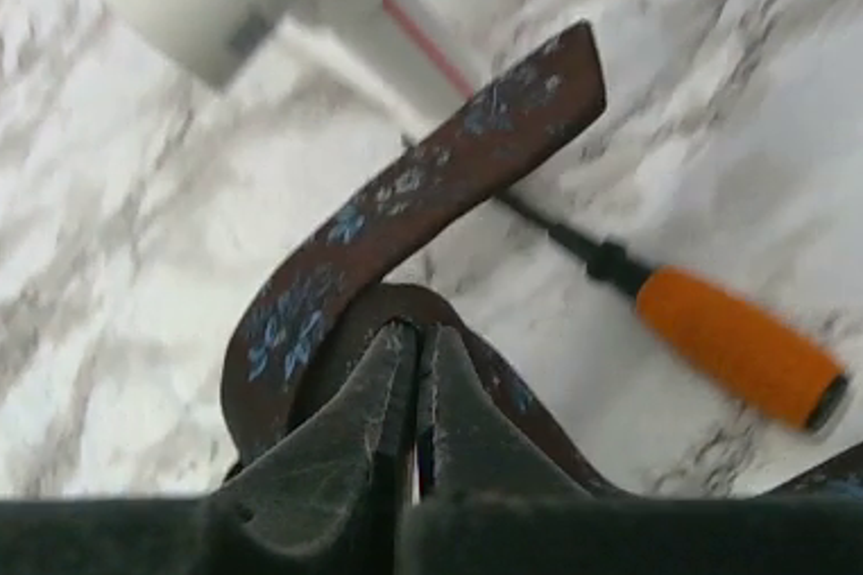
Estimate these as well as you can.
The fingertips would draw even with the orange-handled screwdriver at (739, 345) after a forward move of 6 centimetres.
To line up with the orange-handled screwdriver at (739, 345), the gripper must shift right.
